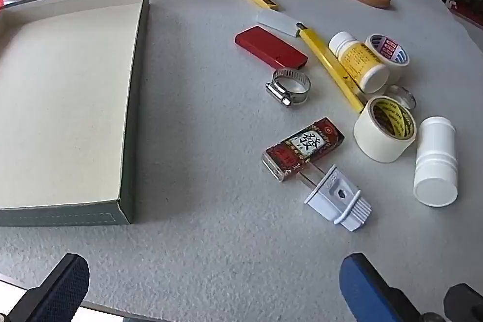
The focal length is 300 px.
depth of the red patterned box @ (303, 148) I'd estimate 208 millimetres.
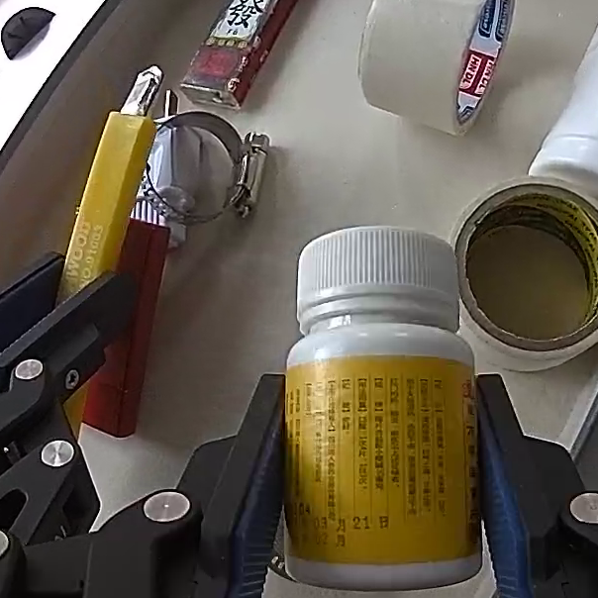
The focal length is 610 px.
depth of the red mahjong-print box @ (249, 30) I'd estimate 209 millimetres.
